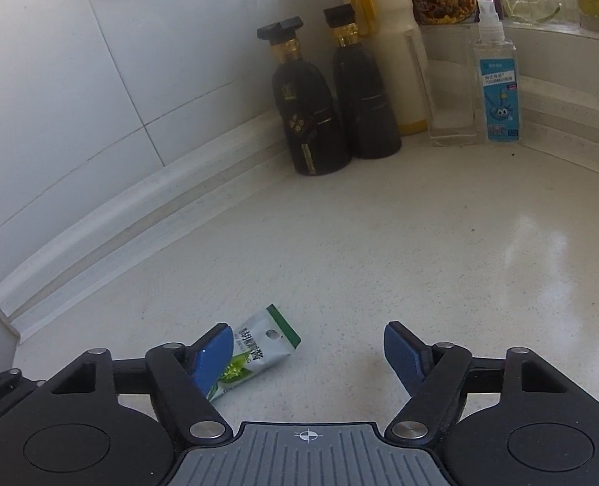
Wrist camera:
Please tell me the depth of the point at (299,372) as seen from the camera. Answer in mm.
148 millimeters.
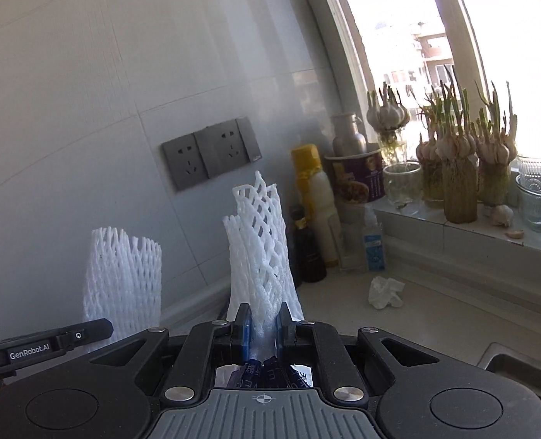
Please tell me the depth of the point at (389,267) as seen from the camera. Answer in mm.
502 millimeters.
